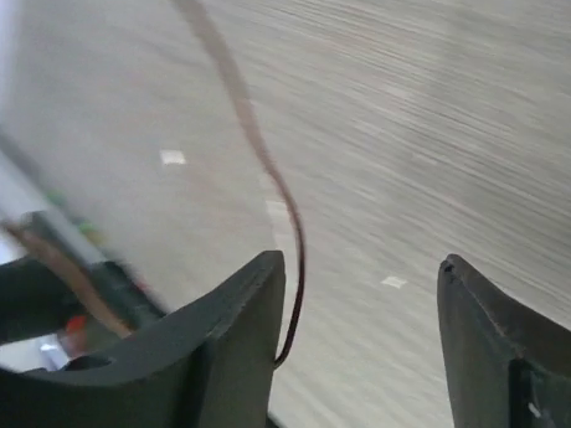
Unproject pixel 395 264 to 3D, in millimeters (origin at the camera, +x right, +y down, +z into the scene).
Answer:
(50, 23, 239)

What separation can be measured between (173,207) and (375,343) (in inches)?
7.00

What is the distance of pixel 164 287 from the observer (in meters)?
0.387

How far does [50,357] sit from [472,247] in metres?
0.434

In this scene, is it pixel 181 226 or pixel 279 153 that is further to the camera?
pixel 181 226

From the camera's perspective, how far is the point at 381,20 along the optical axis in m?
0.235

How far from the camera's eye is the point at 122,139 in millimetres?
414

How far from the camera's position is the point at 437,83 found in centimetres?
21.6

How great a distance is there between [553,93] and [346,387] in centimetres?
16.9

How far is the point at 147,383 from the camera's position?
2.44 inches

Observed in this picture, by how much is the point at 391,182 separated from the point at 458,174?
0.112 feet

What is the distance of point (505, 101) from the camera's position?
7.68 inches

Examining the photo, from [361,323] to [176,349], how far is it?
0.605 ft

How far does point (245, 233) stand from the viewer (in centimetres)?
31.8

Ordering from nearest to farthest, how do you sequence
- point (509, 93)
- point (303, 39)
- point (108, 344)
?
1. point (509, 93)
2. point (303, 39)
3. point (108, 344)

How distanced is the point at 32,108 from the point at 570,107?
0.492 meters

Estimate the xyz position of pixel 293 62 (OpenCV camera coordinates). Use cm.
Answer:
(0.5, -7.8, 27.8)

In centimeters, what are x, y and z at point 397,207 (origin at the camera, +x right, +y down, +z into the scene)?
(5.1, -0.3, 23.6)

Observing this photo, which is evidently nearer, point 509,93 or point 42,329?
point 509,93

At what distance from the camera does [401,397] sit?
0.796 feet

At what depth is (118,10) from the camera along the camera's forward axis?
0.407 m

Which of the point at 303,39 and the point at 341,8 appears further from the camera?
the point at 303,39

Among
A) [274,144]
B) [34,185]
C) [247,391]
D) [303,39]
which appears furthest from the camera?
[34,185]
